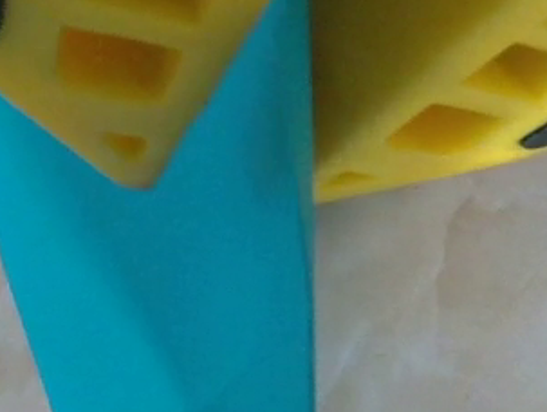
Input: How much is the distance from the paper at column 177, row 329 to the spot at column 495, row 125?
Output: 6.1 centimeters
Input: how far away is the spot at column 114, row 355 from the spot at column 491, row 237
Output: 6.7 centimeters
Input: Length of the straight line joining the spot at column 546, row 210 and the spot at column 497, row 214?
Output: 0.8 centimeters
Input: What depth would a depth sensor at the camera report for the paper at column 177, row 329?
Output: 11.6 centimeters
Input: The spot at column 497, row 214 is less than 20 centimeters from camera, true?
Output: yes
